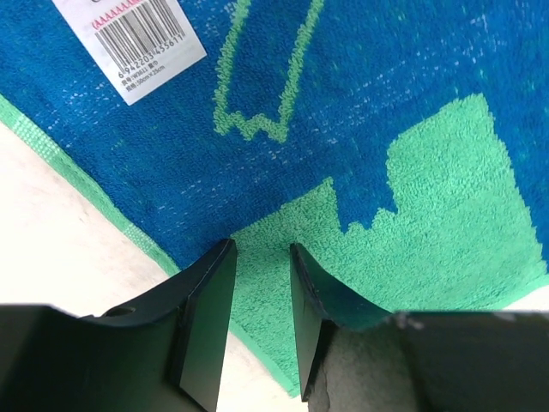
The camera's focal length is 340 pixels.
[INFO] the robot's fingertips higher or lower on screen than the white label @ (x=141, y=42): Lower
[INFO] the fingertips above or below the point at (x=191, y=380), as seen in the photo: Above
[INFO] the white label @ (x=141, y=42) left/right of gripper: Left
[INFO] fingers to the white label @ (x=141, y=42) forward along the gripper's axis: 3 cm
